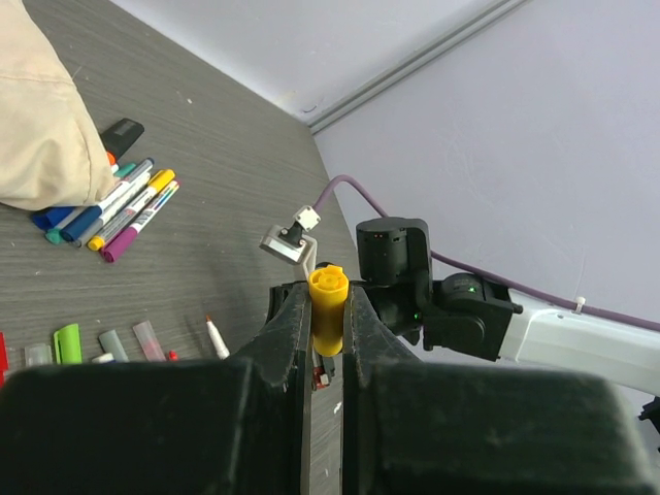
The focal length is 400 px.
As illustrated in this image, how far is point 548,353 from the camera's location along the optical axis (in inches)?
13.82

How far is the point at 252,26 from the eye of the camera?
24.81 inches

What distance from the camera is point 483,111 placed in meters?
0.799

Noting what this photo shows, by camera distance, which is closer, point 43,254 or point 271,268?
point 43,254

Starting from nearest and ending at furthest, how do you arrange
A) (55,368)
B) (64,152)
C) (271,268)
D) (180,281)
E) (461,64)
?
(55,368), (64,152), (180,281), (271,268), (461,64)

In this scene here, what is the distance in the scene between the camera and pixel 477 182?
0.798m

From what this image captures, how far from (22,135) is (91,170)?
4.7 centimetres

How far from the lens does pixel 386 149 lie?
887 mm

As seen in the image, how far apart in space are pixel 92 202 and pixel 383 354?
0.308 meters

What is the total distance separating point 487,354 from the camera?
359 millimetres

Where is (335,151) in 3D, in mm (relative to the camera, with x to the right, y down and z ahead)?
(13, -228, 941)

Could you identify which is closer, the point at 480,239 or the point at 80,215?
the point at 80,215

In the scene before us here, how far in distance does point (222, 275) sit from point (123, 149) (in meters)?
0.162

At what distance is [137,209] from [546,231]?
0.683 m

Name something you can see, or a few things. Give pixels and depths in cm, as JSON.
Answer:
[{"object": "yellow cap", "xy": [328, 297], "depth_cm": 12.2}, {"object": "beige cloth", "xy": [41, 124], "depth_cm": 27.6}]

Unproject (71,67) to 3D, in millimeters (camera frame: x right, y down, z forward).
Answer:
(-252, -177, 389)

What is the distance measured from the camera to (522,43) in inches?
30.37

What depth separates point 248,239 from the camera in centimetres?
52.5
